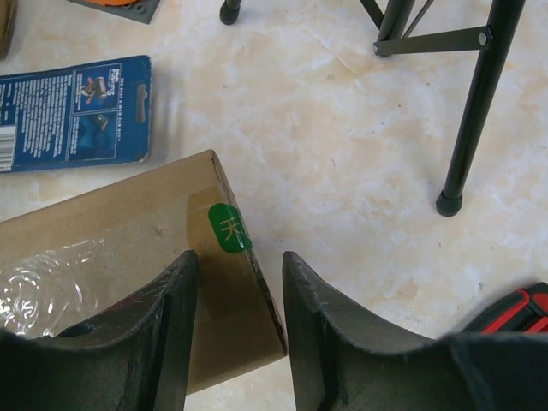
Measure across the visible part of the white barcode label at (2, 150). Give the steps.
Real size ≈ 4.5 cm
Endpoints: (0, 171), (5, 126)
Size in pixels = √((5 - 0)² + (171 - 126)²) = 45 px
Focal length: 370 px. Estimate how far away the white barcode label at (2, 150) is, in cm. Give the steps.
Depth = focal length × real size / size in pixels = 370 × 4.5 / 45 = 37.0 cm
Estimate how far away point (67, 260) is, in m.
0.153
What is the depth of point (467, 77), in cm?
32.9
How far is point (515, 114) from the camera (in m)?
0.318
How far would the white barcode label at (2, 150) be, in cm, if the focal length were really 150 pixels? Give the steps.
Depth = focal length × real size / size in pixels = 150 × 4.5 / 45 = 15.0 cm
